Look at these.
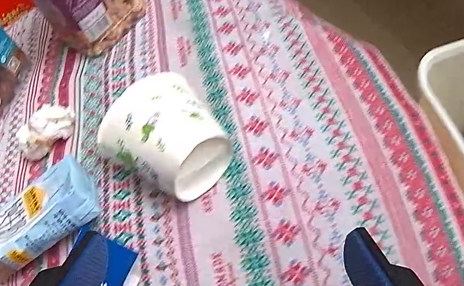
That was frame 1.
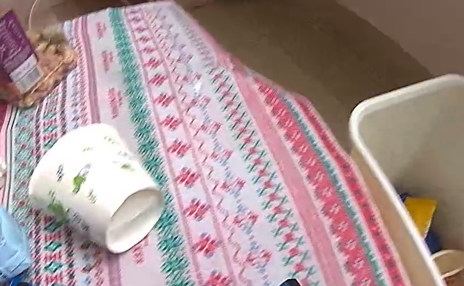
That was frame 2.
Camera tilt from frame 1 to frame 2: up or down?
up
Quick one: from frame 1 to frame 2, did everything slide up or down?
down
